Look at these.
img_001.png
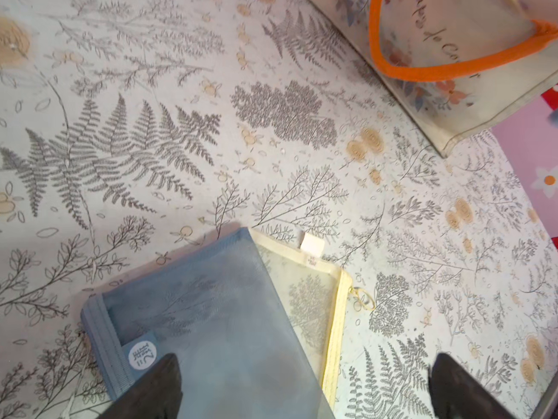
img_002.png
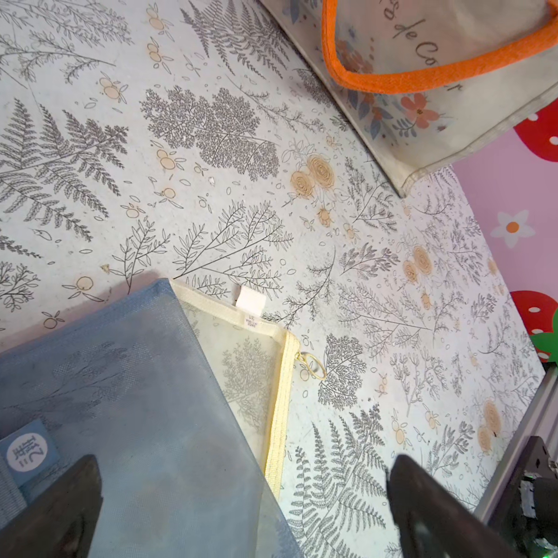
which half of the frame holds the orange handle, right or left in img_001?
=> Right.
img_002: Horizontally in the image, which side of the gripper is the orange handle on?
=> Right.
